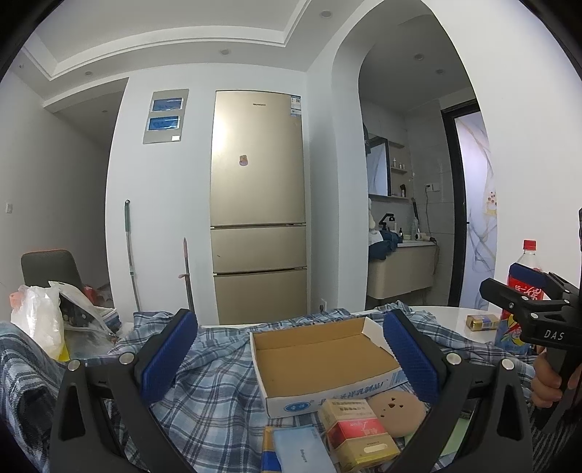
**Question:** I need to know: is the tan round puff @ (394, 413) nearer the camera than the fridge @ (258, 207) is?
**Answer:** yes

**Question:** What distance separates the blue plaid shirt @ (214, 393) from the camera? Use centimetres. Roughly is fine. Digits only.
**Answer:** 25

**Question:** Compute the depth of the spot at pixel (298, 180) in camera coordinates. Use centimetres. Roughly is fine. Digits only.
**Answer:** 121

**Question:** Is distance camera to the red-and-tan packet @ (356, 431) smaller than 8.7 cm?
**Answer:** no

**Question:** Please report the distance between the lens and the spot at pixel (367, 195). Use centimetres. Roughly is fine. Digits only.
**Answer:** 145

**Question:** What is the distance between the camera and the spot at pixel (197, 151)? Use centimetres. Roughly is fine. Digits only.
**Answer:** 148

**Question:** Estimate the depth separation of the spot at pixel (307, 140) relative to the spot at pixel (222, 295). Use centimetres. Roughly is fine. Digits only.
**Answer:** 61

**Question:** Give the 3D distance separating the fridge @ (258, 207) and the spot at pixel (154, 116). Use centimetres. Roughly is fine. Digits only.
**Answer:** 126

